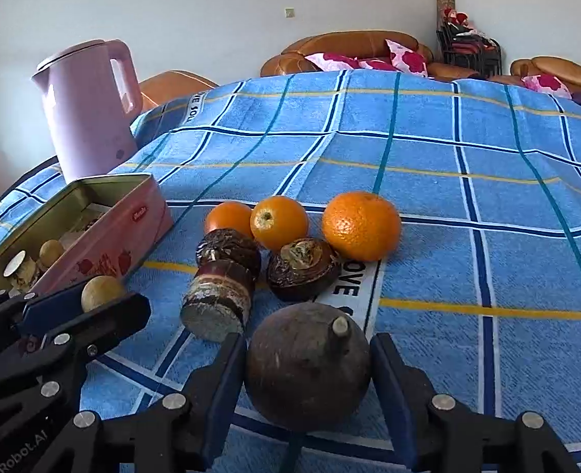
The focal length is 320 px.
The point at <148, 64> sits 1.862 meters from the camera.
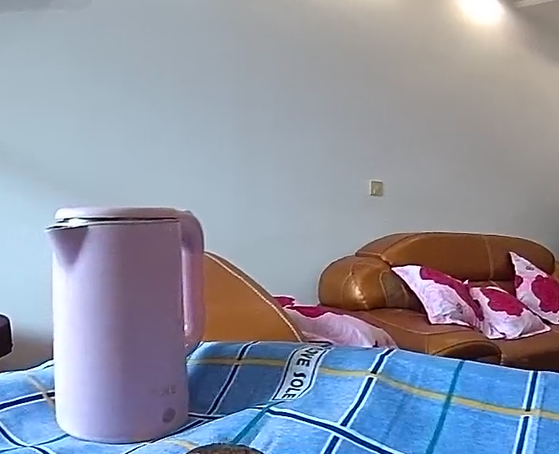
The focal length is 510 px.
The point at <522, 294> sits 2.732 meters from the camera.
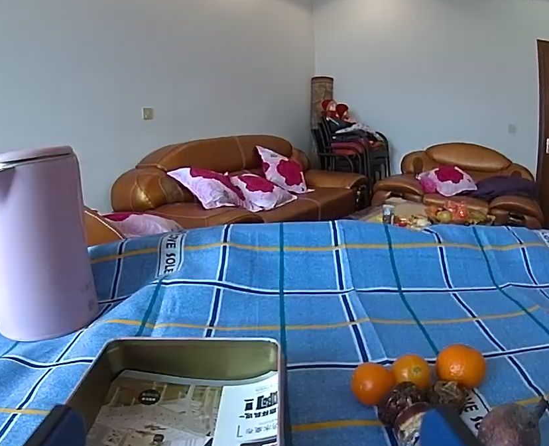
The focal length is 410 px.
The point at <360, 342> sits 0.387 meters from the camera.
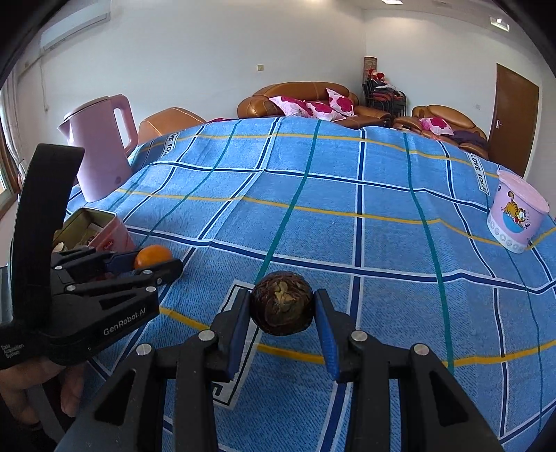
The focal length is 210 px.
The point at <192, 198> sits 0.278 meters from the camera.
